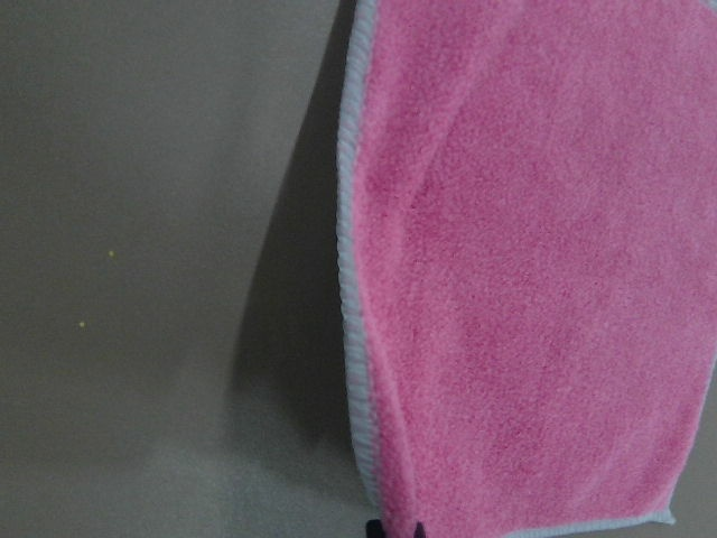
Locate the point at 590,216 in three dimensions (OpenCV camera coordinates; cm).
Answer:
(9.5, -2.2, 21.3)

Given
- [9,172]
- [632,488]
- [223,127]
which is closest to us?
[9,172]

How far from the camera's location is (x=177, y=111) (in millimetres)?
141

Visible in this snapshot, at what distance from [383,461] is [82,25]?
0.14m

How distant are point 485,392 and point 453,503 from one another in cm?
4.3

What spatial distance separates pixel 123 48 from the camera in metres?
0.13

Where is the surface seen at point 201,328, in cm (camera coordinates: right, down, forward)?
(-4.6, 1.7, 15.3)

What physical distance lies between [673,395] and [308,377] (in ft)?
0.63

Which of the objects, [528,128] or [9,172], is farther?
[528,128]

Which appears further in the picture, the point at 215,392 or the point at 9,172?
the point at 215,392

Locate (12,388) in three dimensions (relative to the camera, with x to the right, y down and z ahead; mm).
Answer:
(-89, 30, 134)

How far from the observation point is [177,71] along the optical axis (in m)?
0.14

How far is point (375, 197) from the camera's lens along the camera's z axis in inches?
6.67

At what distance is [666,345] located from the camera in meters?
0.25

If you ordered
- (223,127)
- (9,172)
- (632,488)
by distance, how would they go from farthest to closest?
(632,488) > (223,127) > (9,172)

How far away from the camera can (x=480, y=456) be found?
0.20 meters

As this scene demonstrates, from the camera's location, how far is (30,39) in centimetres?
12.4

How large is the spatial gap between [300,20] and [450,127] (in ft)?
0.20

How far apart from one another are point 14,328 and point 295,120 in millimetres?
94

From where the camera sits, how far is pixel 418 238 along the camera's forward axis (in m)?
0.18

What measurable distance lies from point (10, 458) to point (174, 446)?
0.04m

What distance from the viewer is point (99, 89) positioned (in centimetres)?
13.2
